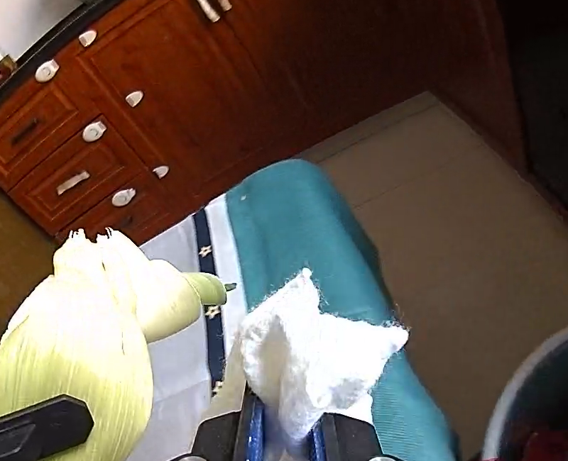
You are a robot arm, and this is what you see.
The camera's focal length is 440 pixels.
Q: Looking at this photo, what's the depth of the surface at (40, 440)?
(A) 5.6 centimeters
(B) 7.9 centimeters
(C) 11.3 centimeters
(D) 16.0 centimeters
A: C
Q: Is the surface at (153, 310) in excess of 32 centimeters from the lens?
(A) No
(B) Yes
A: A
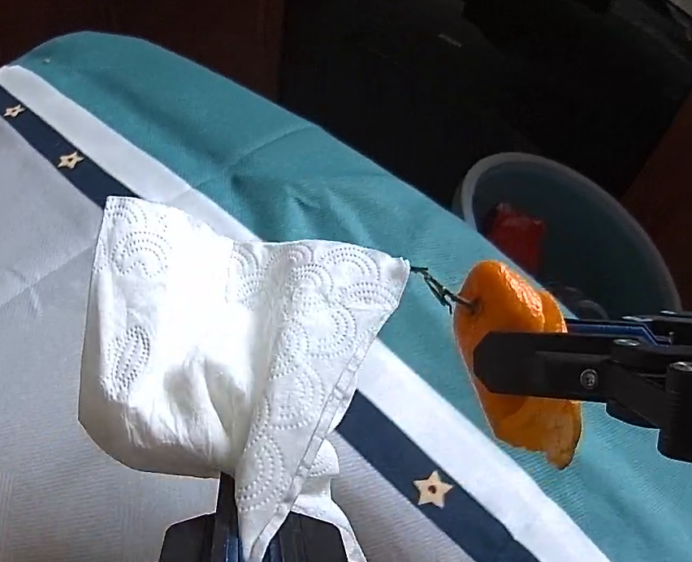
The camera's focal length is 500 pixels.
Q: Looking at this photo, what's the depth of the surface at (41, 72)?
(A) 18.7 centimeters
(B) 10.8 centimeters
(C) 32.5 centimeters
A: C
Q: Is the surface at (83, 317) in excess of 30 centimeters from the lens?
(A) No
(B) Yes
A: A
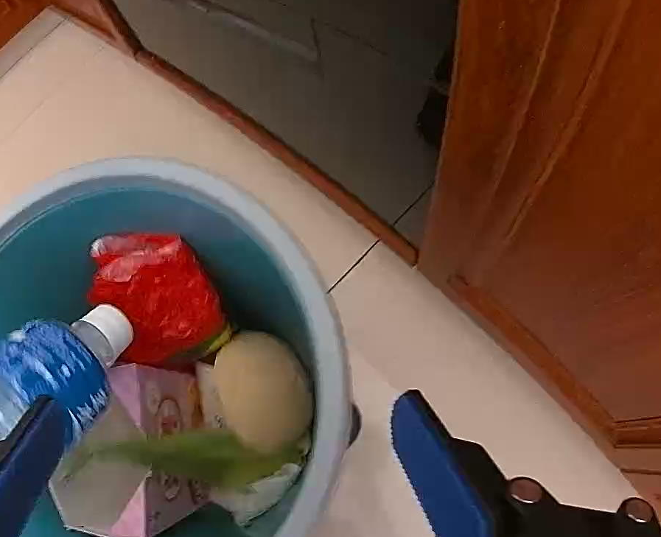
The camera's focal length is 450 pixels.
Q: Looking at this photo, what's the depth of the surface at (424, 191)?
(A) 40.3 centimeters
(B) 76.8 centimeters
A: A
Q: Is the surface at (43, 155) in excess of 48 centimeters from the lens?
(A) Yes
(B) No
A: A
